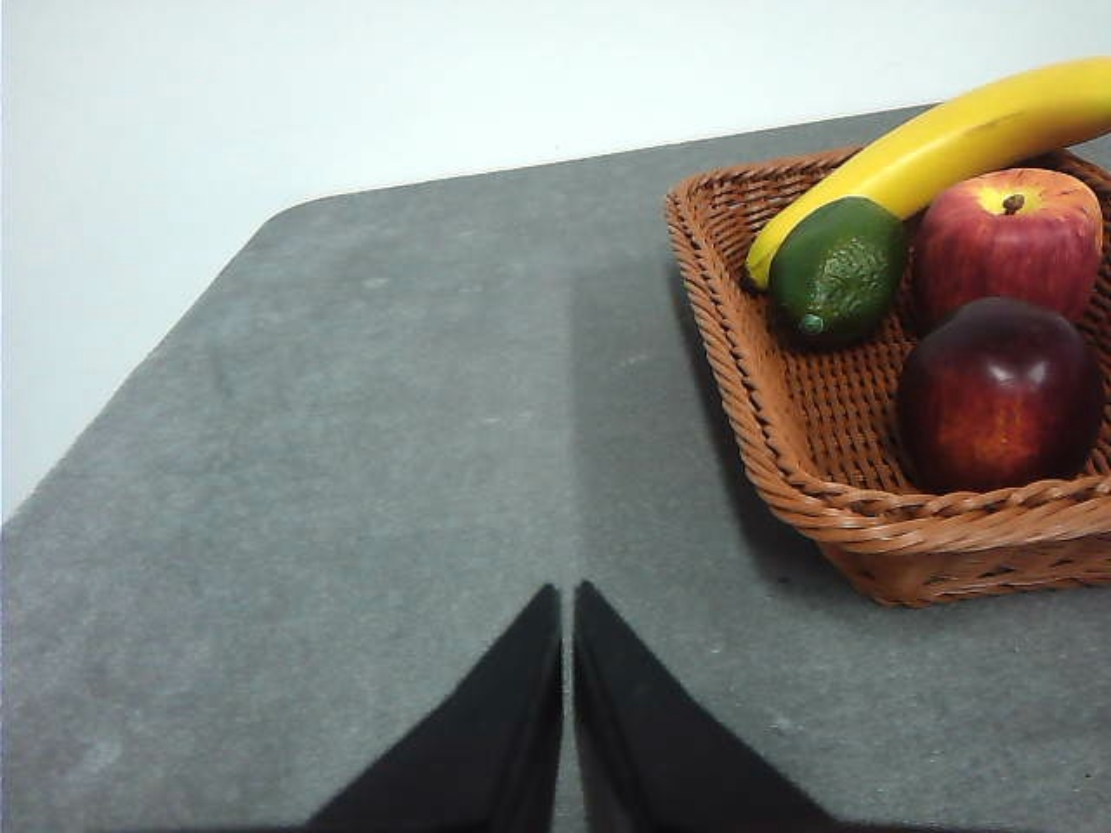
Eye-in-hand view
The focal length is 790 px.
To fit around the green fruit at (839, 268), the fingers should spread 5.4 centimetres.
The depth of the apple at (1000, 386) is 24.5 centimetres.
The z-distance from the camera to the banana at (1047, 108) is 35.7 centimetres.
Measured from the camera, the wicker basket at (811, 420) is 32.5 centimetres away.
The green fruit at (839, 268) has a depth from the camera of 33.5 centimetres.
